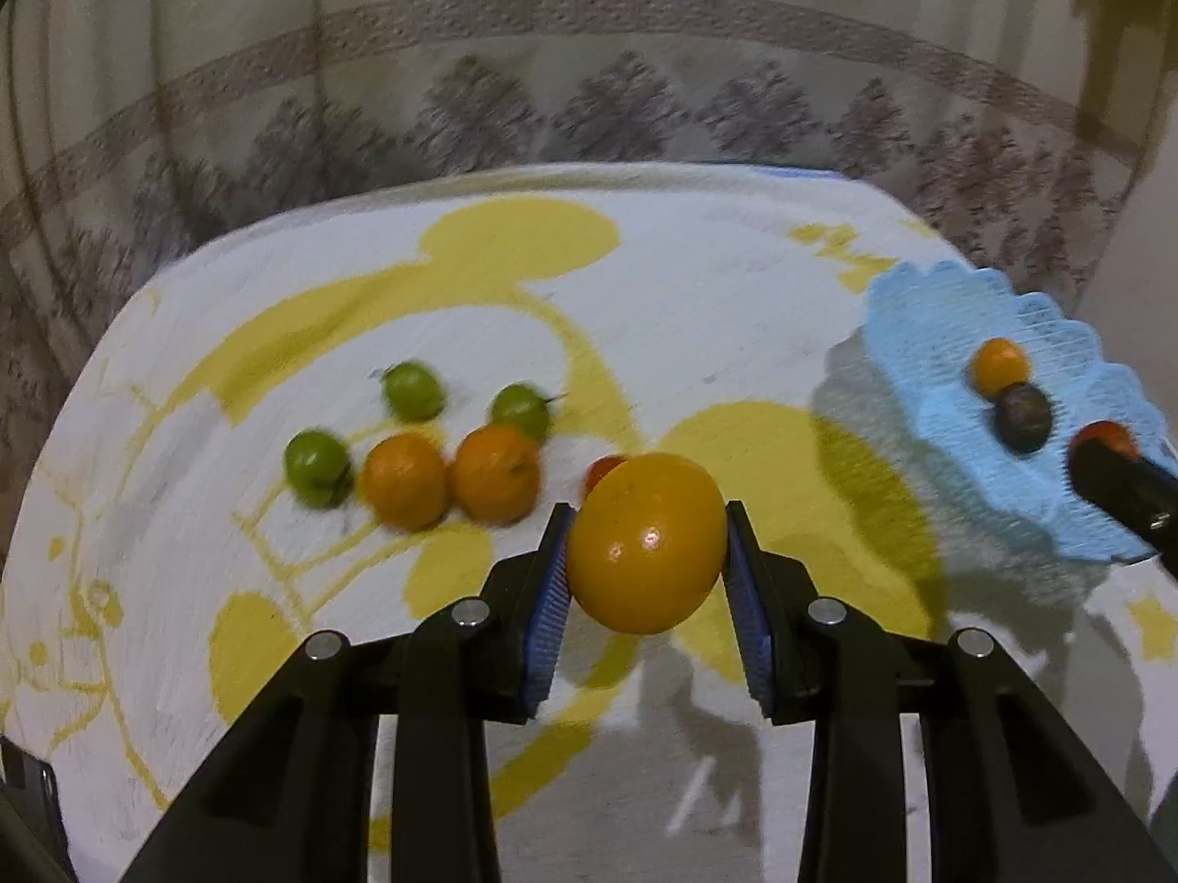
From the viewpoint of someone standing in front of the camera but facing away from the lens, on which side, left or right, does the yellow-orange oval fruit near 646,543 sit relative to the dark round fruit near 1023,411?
left
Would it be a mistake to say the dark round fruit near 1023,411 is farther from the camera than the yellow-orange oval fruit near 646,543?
no
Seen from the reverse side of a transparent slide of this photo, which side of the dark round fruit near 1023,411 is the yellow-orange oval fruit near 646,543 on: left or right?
right
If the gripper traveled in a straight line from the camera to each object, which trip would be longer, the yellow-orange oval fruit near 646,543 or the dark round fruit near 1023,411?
the dark round fruit
